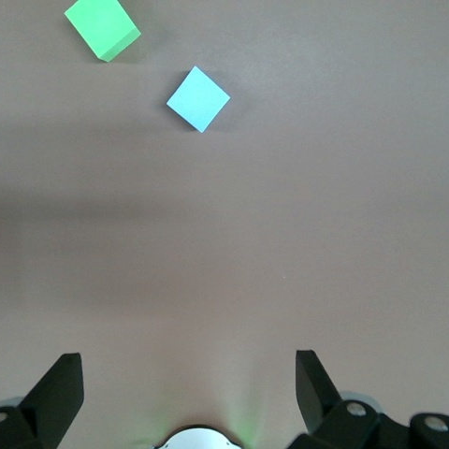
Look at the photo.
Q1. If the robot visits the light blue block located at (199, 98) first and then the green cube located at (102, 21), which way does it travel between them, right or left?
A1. left

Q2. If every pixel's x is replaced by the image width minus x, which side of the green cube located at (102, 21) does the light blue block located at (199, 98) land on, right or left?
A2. left

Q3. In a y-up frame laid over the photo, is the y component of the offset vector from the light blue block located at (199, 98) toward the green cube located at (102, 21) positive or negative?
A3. positive

